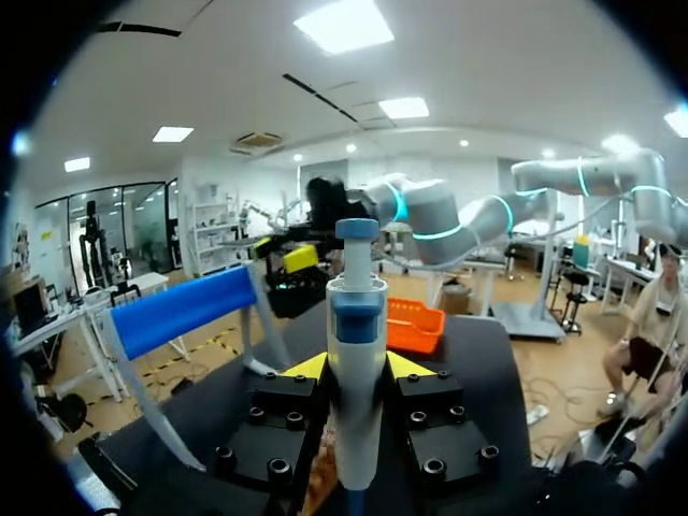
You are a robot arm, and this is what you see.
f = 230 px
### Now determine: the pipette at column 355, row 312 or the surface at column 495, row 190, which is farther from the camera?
The surface at column 495, row 190

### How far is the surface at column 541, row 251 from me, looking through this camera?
About 3.753m

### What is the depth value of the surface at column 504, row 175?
About 4.035m

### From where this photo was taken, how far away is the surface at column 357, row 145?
About 4.312m

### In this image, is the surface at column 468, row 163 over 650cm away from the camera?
No

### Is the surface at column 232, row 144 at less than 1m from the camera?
No

